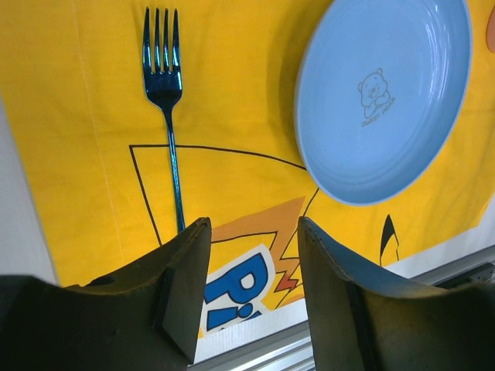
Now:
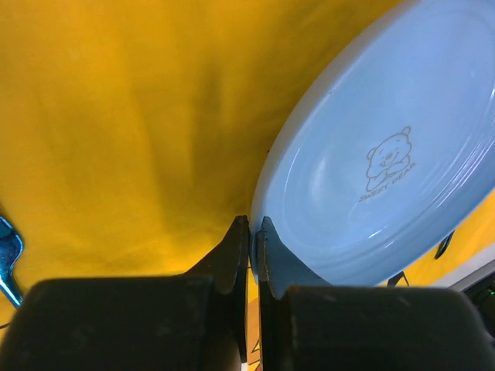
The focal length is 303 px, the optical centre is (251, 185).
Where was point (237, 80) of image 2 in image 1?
[305, 29]
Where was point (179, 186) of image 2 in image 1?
[265, 85]
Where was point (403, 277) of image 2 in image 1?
[394, 232]
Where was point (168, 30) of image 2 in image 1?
out of view
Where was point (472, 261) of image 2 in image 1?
[450, 244]
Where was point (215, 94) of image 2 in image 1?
[293, 33]
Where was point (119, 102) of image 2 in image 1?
[250, 23]
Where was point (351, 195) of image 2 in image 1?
[360, 127]
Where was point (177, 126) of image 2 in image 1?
[272, 46]
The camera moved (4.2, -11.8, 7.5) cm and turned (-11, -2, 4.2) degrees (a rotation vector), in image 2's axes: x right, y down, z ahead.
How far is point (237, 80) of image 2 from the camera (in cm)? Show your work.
Match in image 1: (305, 29)
Lens distortion: small
Without the rotation = (305, 29) rotated by (11, 2, -4.2) degrees = (308, -60)
Parallax in y = -60 − 80 = -140 px
Pixels from centre = -60 − 185 = -245 px
Depth = (focal length × move down − pixels from centre × move ahead) / parallax = (303 × (-11.8) − (-245) × 7.5) / (-140) = (-3575.4 − (-1837.5)) / (-140) = -1737.9 / (-140) = 12.4 cm
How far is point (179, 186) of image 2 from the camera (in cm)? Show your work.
Match in image 1: (265, 85)
Lens distortion: small
Without the rotation = (265, 85) rotated by (11, 2, -4.2) degrees = (267, 14)
Parallax in y = 14 − 186 = -172 px
Pixels from centre = 14 − 185 = -171 px
Depth = (focal length × move down − pixels from centre × move ahead) / parallax = (303 × (-11.8) − (-171) × 7.5) / (-172) = (-3575.4 − (-1282.5)) / (-172) = -2292.9 / (-172) = 13.3 cm
